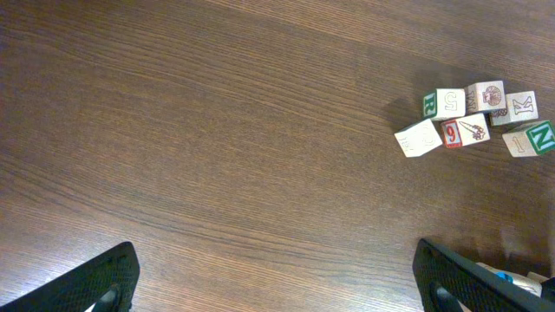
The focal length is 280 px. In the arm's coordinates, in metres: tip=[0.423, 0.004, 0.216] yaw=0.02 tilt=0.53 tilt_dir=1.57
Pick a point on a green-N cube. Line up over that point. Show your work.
Green-N cube: pixel (541, 137)
Going straight down, the gripper lands at: (275, 202)
Error right in the image ≈ 0.283 m
Error up in the image ≈ 0.072 m
Image right, in the arm's axes = (cos(yaw), sin(yaw)) = (cos(0.02), sin(0.02)) = (1.000, 0.020)
Image up, in the arm's axes = (-sin(yaw), cos(yaw)) = (-0.020, 1.000)
Move = error right × image right + error up × image up = 0.283 × (1.000, 0.020) + 0.072 × (-0.020, 1.000) = (0.282, 0.078) m
Goal = tip + move = (0.423, 0.004) + (0.282, 0.078) = (0.705, 0.082) m
Distance to move = √(0.282² + 0.078²) = 0.293 m
Lined up before moving (within 0.02 m)? 0.293 ≥ 0.02, so no
